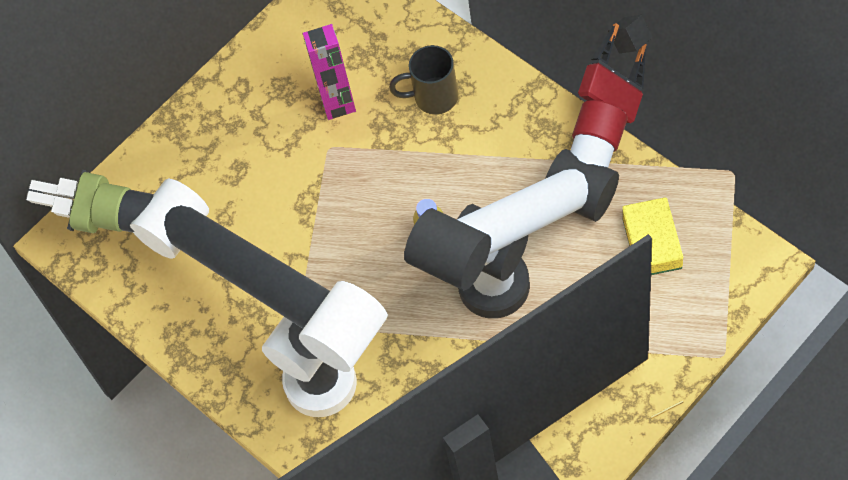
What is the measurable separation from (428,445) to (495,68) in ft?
2.635

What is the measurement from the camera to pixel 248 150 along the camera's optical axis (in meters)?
2.801

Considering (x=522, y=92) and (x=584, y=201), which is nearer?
(x=584, y=201)

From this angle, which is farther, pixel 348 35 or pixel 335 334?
pixel 348 35

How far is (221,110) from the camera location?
2841 mm

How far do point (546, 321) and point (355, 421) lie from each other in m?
0.510

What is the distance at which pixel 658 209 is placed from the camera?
2636mm

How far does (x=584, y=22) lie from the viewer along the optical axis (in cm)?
324.6

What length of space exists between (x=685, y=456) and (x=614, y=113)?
789mm

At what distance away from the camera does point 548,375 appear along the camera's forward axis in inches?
90.72

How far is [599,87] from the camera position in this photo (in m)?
2.667

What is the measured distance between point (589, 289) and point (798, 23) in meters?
0.791

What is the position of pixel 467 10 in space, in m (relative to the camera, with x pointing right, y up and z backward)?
(0.091, 0.478, -3.646)

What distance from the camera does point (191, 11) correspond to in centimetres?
276.5

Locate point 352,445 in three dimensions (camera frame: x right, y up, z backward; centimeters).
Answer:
(-8.6, -24.6, -209.5)

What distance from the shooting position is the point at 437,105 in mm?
2772

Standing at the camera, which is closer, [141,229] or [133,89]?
[141,229]
